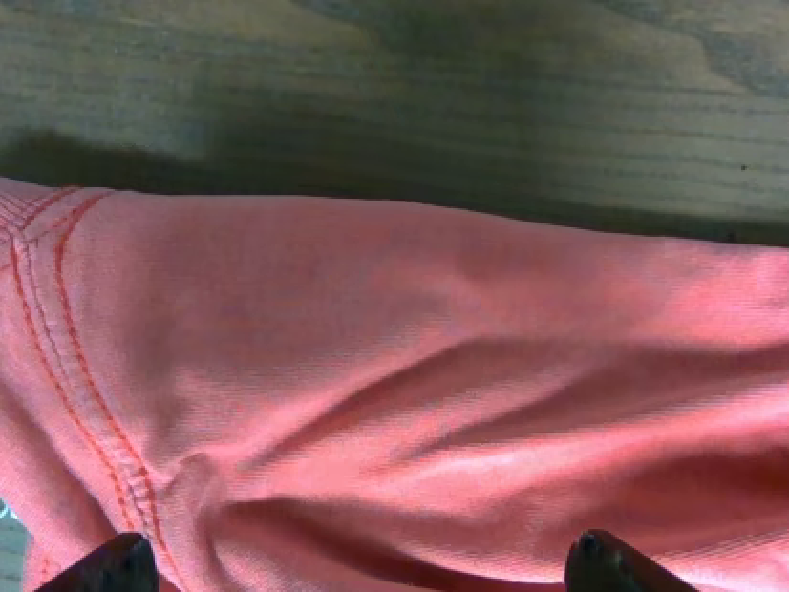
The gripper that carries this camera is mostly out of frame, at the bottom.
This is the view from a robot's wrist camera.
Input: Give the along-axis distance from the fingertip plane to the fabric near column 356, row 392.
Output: ~0.050m.
